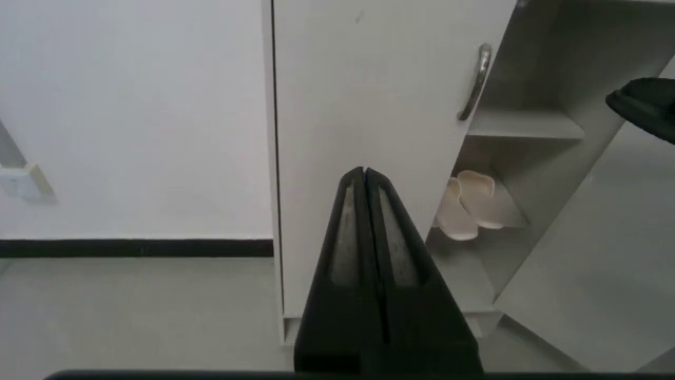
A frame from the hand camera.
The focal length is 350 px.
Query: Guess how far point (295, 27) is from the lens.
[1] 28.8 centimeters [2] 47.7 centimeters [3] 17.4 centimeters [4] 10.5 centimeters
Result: 1
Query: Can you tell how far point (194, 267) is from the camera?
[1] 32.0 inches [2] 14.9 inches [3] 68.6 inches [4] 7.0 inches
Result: 1
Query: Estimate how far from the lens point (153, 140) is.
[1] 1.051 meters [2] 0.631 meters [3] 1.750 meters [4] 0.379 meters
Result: 2
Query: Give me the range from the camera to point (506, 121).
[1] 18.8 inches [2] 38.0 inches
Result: 1
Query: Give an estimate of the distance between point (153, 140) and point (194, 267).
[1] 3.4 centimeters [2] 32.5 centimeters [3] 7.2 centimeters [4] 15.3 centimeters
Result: 2
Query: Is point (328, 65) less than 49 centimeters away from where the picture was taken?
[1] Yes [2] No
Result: 1
